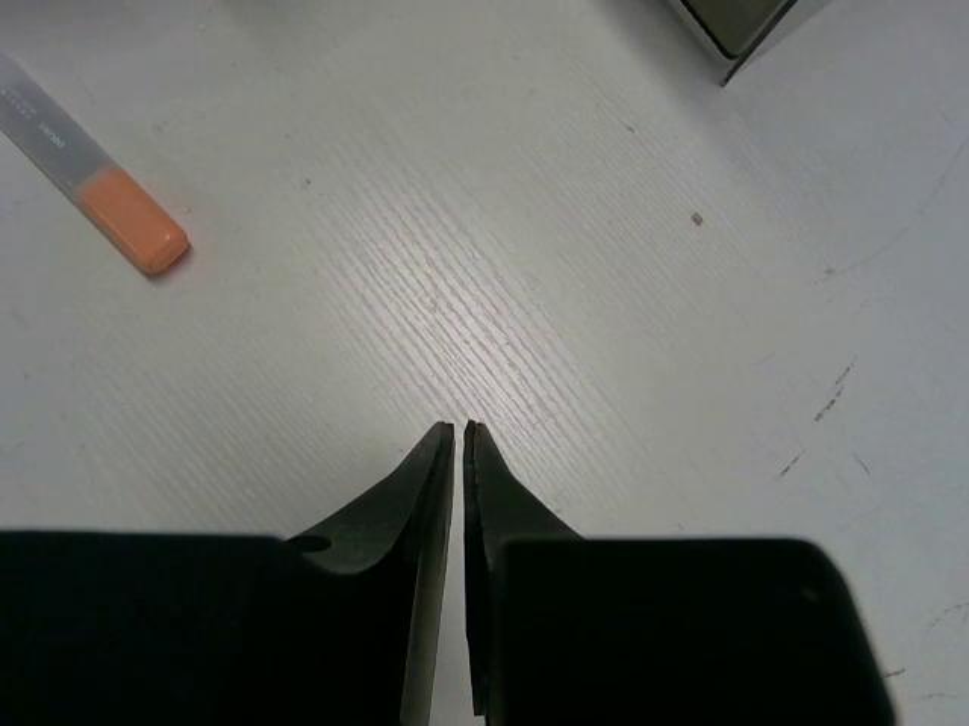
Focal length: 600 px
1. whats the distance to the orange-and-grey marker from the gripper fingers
8.3 in.
